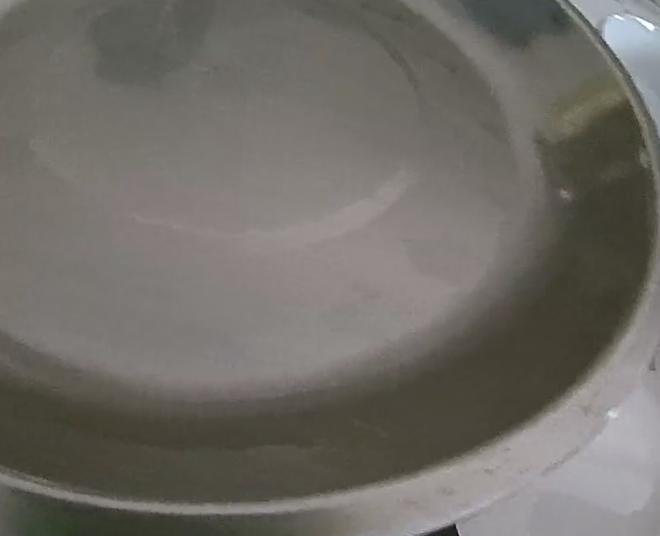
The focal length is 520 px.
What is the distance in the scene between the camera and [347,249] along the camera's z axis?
0.406 feet

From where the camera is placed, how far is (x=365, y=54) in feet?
0.519

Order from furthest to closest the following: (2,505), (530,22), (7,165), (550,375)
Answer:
(530,22) > (7,165) > (550,375) > (2,505)

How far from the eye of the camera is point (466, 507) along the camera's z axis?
0.062 m

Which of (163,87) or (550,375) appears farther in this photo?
(163,87)

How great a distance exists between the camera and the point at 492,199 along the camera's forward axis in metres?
0.141

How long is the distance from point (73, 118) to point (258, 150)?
50mm

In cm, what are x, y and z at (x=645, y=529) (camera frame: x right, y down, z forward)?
(10.8, 8.4, 13.4)

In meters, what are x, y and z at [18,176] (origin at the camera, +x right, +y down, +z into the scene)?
(-0.075, -0.026, 0.108)

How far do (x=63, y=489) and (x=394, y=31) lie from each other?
0.560 feet

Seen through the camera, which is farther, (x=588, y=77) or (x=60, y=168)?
(x=588, y=77)

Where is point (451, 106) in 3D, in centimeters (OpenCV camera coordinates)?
(3.8, -5.4, 15.9)

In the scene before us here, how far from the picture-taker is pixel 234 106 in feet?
0.441

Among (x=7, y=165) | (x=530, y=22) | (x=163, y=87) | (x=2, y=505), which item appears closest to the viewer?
(x=2, y=505)

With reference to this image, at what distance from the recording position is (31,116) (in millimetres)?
116

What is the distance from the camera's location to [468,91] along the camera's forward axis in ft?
0.540

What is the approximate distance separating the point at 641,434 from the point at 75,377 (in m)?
0.172

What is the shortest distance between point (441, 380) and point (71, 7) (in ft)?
0.516

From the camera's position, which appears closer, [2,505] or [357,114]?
[2,505]

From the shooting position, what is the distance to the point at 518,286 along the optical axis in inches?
4.78

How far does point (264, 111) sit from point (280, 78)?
1.5cm

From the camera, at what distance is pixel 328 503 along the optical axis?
0.056 meters
